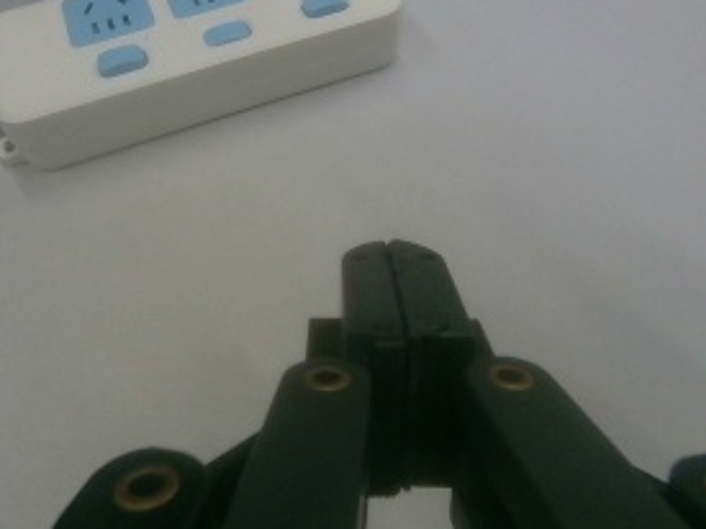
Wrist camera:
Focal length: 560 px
Prompt: In this picture, how far from the camera is point <412, 65>? Round it. Reply in plain English.
Response: The camera depth at point <412, 65> is 0.25 m.

Prompt: Figure out whether point <422, 306> or point <129, 170> is nearer the camera. Reply in plain English.
Response: Comparing point <129, 170> with point <422, 306>, the nearer to the camera is point <422, 306>.

Prompt: Is it point <311, 312> or point <68, 1> that's closer to the camera? Reply in plain English.
Response: Out of point <311, 312> and point <68, 1>, closest to the camera is point <311, 312>.

Prompt: camera to point <222, 394> distance pls
Round it. Reply in plain English.
Response: The distance from the camera to point <222, 394> comes out to 0.18 m.

Prompt: Point <178, 342> is how far from the camera? Round it. Reply in plain English.
Response: The distance between the lens and point <178, 342> is 0.19 m.

